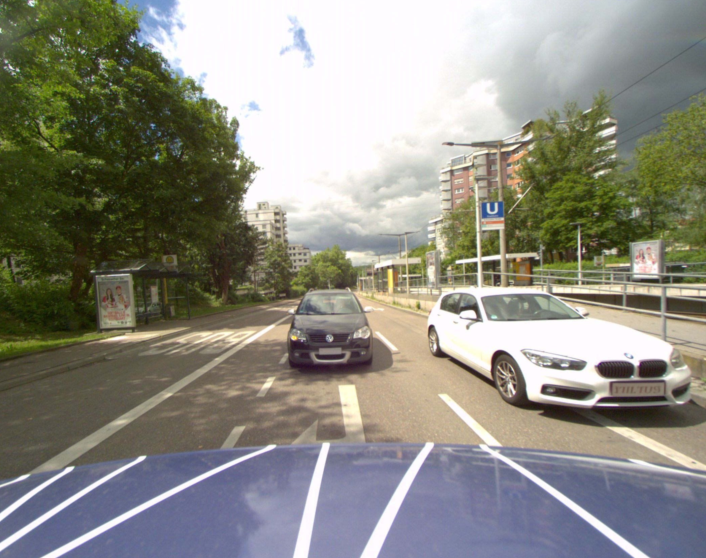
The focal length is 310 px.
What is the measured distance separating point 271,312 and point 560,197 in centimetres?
4107

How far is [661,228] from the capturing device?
4863cm

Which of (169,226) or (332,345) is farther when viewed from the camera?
(169,226)

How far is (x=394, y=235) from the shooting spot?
4903 cm

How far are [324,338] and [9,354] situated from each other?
30.5ft

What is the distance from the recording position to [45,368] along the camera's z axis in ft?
20.3

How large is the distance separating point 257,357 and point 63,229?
1065 cm

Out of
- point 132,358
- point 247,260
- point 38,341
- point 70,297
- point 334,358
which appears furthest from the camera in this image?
point 247,260

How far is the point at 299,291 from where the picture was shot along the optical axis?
5947 centimetres

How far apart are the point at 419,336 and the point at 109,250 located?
55.6ft

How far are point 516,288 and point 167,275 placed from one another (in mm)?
23244

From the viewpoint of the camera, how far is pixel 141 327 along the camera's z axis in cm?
1327

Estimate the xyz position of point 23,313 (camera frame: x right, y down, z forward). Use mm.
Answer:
(-13933, 1444, 11684)

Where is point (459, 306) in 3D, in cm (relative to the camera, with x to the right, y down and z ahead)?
(205, 55, 621)

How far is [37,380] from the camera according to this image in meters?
5.27

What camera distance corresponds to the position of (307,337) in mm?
5391

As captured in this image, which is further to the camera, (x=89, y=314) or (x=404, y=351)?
(x=89, y=314)

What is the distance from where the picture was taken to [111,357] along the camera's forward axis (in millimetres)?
7179

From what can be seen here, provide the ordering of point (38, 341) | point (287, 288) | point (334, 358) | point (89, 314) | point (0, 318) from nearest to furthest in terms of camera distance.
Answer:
point (334, 358)
point (38, 341)
point (0, 318)
point (89, 314)
point (287, 288)

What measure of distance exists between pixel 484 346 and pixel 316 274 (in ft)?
224

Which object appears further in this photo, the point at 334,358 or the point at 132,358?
the point at 132,358

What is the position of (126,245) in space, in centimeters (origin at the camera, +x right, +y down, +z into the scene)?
(-1475, -217, 1871)

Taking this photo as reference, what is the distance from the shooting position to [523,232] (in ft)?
156
